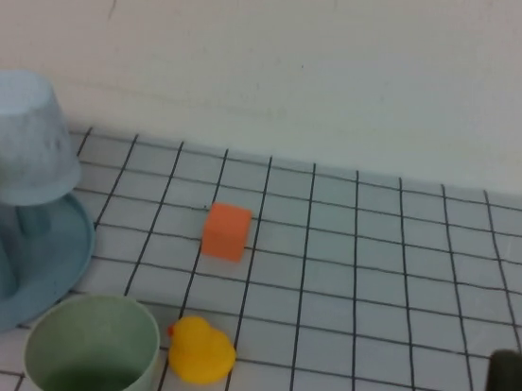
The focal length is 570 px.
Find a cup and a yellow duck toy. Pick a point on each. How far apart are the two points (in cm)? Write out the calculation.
Cup: at (90, 365), depth ≈ 40.1 cm
Yellow duck toy: at (199, 351), depth ≈ 41.3 cm
Offset in the image plane ≈ 7.3 cm
Depth offset = 41.3 - 40.1 = 1.2 cm
Straight-line distance = √(offset in the image plane² + depth offset²) = √(7.3² + 1.2²) = 7.4 cm
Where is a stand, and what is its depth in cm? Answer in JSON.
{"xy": [43, 260], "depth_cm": 47.5}
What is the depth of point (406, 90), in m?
0.554
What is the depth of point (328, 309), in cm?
49.0
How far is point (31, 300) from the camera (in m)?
0.445
